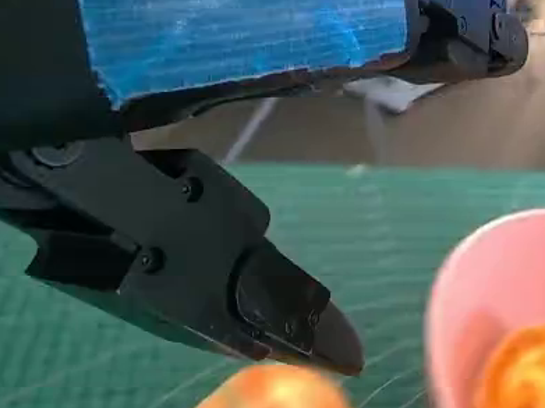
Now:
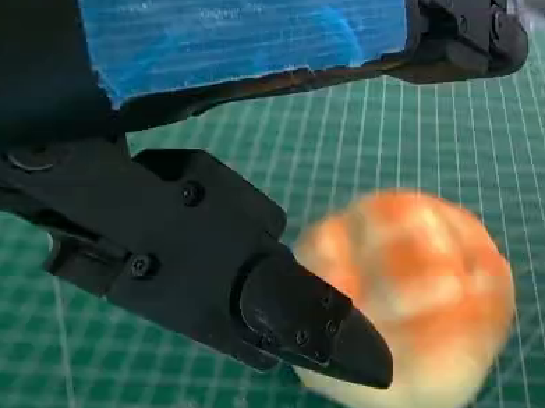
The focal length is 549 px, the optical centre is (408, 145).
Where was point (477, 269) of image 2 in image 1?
out of view
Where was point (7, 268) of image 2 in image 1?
out of view
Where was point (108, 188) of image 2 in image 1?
on the gripper
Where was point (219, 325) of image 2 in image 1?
on the gripper
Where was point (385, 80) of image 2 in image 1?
hidden
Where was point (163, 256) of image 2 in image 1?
on the gripper
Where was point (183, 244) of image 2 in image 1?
on the gripper
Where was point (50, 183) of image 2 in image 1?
on the gripper
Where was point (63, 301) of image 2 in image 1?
out of view
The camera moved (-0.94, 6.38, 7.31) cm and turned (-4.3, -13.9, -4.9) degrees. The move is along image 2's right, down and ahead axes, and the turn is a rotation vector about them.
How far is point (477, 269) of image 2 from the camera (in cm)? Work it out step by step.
Match in image 1: out of view, so can't triangulate
Estimated depth ~ 17.3 cm
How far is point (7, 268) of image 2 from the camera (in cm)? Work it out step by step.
Match in image 1: out of view, so can't triangulate
Estimated depth ~ 19.7 cm
